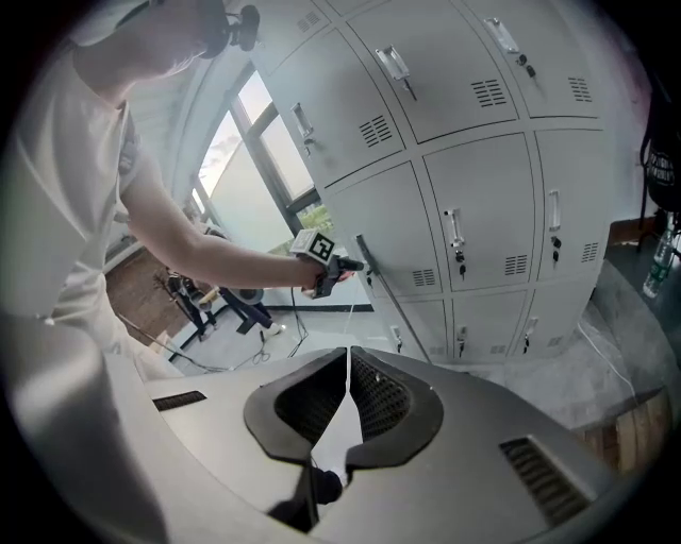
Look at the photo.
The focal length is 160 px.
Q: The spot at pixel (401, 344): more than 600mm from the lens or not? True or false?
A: true
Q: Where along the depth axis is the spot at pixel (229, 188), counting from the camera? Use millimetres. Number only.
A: 1859
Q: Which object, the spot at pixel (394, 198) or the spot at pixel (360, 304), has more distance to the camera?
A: spot at pixel (360, 304)
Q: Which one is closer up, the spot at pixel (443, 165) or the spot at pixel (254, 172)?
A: spot at pixel (443, 165)
